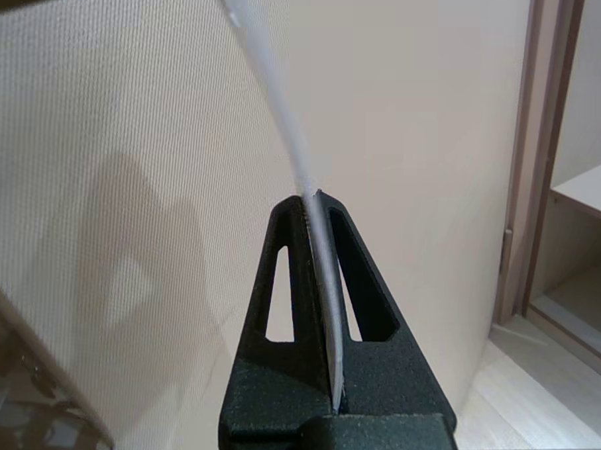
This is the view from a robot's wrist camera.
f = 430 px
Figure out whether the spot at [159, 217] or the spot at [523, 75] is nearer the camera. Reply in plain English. The spot at [159, 217], it seems.
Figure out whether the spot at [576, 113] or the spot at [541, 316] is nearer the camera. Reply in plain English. The spot at [576, 113], it seems.
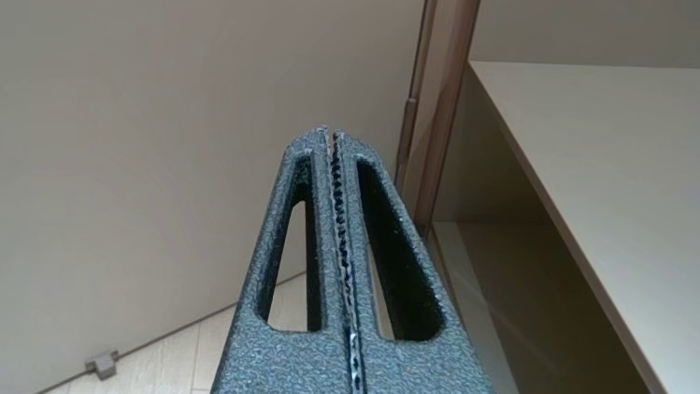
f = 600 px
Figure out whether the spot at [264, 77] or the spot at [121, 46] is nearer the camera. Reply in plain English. The spot at [121, 46], it seems.
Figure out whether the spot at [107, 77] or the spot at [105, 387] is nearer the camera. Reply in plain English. The spot at [107, 77], it seems.
